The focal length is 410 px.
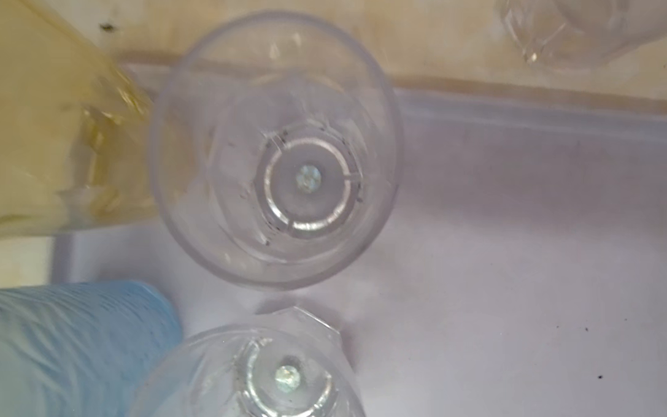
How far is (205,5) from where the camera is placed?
235mm

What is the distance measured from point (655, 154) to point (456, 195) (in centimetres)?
9.9

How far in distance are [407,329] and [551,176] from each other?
103 mm

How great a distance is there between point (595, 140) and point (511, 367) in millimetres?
116

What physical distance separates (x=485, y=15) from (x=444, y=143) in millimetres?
67

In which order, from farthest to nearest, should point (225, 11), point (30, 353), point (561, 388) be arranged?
1. point (225, 11)
2. point (561, 388)
3. point (30, 353)

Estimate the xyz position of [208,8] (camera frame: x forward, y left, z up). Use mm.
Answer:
(234, 69, 102)

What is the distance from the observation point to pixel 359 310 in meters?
0.216

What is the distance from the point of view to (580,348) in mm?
207

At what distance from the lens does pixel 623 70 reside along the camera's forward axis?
217 mm

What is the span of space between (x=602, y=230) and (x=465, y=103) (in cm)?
9.1

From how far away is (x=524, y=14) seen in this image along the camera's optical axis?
0.202 m

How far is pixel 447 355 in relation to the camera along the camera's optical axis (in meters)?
0.211

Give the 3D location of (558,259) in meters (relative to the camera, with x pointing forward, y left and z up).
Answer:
(0.210, -0.114, -0.025)

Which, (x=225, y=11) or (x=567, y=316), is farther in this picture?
(x=225, y=11)

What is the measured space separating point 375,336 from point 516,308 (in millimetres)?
73

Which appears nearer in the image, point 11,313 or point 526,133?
point 11,313

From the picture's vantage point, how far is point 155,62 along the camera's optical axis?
23.5 centimetres

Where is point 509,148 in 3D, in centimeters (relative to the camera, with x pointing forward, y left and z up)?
(21.5, -9.0, 2.8)

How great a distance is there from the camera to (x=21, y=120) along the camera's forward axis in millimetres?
102

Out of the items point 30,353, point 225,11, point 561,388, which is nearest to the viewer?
point 30,353

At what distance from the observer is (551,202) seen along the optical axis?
0.695 ft
